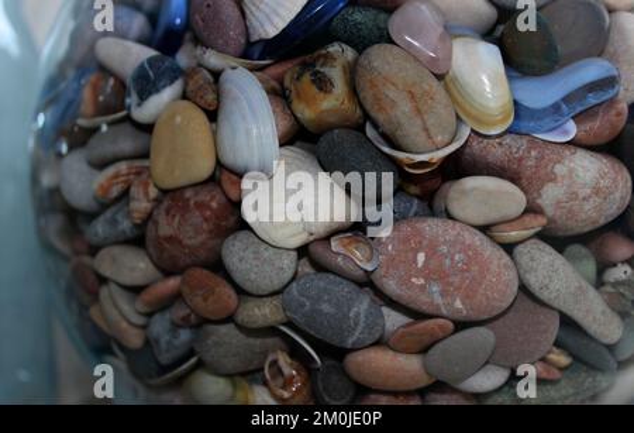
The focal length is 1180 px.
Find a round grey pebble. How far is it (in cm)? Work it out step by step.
Location: (334, 310)
Edges: (286, 289), (382, 332)
Size in the image = sqrt((382 - 286)**2 + (332 - 289)**2) = 105 px
Real size ~ 3.0 cm
Depth = focal length * real size / size in the image = 1180 * 3.0 / 105 = 33.7 cm
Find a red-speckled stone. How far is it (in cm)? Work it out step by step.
Location: (554, 179)
Edges: (464, 147), (626, 206)
Size in the image = sqrt((626 - 464)**2 + (206 - 147)**2) = 172 px
Real size ~ 4.9 cm
Depth = focal length * real size / size in the image = 1180 * 4.9 / 172 = 33.6 cm
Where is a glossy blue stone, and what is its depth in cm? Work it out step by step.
Location: (561, 95)
Edges: (516, 113), (617, 72)
Size in the image = sqrt((617 - 516)**2 + (113 - 72)**2) = 109 px
Real size ~ 3.1 cm
Depth = focal length * real size / size in the image = 1180 * 3.1 / 109 = 33.6 cm
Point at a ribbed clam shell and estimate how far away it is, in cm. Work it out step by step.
Location: (245, 124)
Edges: (237, 69), (254, 171)
Size in the image = sqrt((254 - 237)**2 + (171 - 69)**2) = 103 px
Real size ~ 2.9 cm
Depth = focal length * real size / size in the image = 1180 * 2.9 / 103 = 33.2 cm
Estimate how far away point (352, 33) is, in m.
0.33
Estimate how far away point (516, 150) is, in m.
0.33
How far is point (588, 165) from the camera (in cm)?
33.5
